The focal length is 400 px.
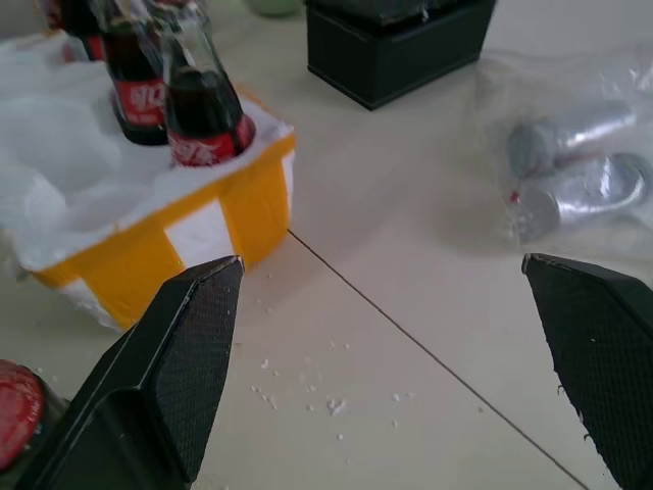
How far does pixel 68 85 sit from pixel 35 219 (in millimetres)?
144

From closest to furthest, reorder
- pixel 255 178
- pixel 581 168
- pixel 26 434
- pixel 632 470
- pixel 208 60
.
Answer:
pixel 632 470 < pixel 26 434 < pixel 208 60 < pixel 255 178 < pixel 581 168

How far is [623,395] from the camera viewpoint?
67 mm

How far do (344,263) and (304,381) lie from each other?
0.098 metres

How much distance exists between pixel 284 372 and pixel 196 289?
0.205m

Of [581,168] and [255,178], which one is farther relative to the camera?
[581,168]

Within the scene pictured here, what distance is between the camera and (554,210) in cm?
30.4

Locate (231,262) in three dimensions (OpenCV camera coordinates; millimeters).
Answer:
(-21, 4, 94)

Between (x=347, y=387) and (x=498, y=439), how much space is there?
0.313ft

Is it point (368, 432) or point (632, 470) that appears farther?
point (368, 432)

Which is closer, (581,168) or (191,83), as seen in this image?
(191,83)

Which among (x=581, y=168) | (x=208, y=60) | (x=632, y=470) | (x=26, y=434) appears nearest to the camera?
(x=632, y=470)

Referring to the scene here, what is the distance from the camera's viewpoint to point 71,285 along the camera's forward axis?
20.8 centimetres

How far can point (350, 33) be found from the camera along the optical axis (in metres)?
0.415

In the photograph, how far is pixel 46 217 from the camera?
9.42 inches

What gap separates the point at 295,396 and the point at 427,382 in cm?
8.6

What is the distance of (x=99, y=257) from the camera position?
0.209 m

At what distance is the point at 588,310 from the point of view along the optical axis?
77mm

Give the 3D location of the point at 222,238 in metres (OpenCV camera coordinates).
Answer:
(-0.066, -0.005, 0.266)

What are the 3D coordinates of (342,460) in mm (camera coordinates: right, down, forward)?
(11, 125, 232)

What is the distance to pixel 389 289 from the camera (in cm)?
30.5

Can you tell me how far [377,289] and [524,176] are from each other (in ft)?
0.487

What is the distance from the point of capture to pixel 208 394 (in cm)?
7.5
